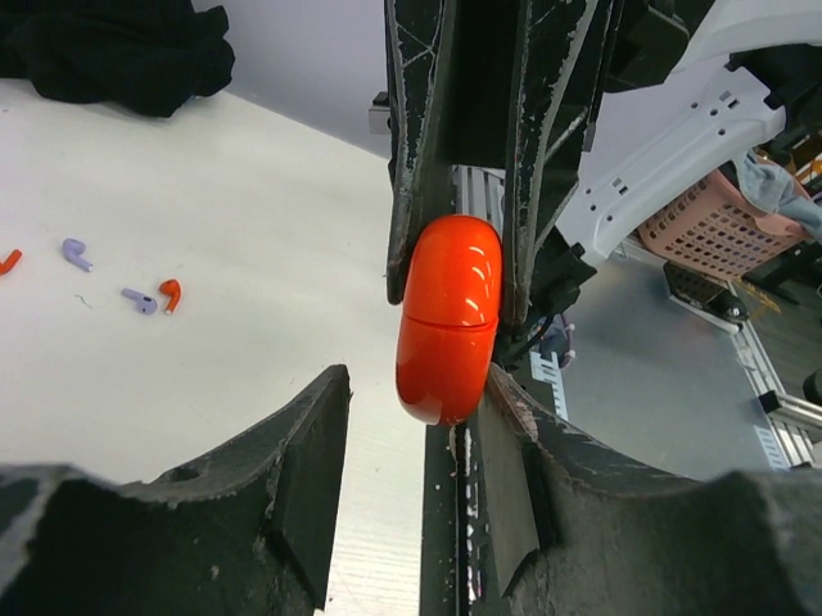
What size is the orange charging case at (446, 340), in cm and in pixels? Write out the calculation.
Actual size ≈ 4.4 cm
Edges: (436, 422), (463, 216)
Apparent size = sqrt((463 - 436)^2 + (422 - 216)^2) = 208 px
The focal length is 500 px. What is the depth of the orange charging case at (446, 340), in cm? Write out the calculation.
Distance from the camera = focal length * actual size / apparent size = 500 * 4.4 / 208 = 10.6 cm
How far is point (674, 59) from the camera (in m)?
0.24
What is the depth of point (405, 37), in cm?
12.0
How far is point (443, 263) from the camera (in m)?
0.10
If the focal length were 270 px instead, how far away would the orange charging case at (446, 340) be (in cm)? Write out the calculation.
Distance from the camera = focal length * actual size / apparent size = 270 * 4.4 / 208 = 5.7 cm
